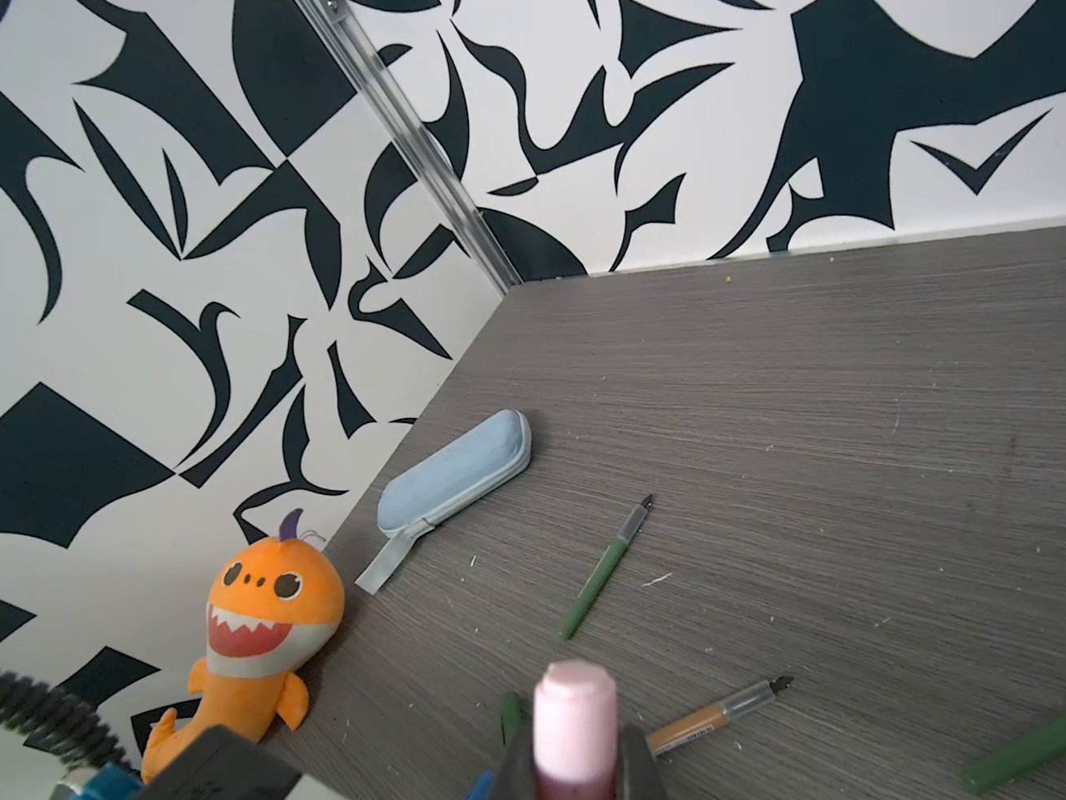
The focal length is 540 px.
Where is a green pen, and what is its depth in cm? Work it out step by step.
Pixel: (639, 514)
Edges: (562, 637), (649, 494)
Apparent size = √((649 − 562)² + (637 − 494)²) = 167 px
Physical size ≈ 12.1 cm
Distance from the camera = focal length × physical size / apparent size = 540 × 12.1 / 167 = 39.1 cm
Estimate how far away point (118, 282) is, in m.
0.530
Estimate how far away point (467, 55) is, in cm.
59.0
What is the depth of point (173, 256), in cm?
55.7
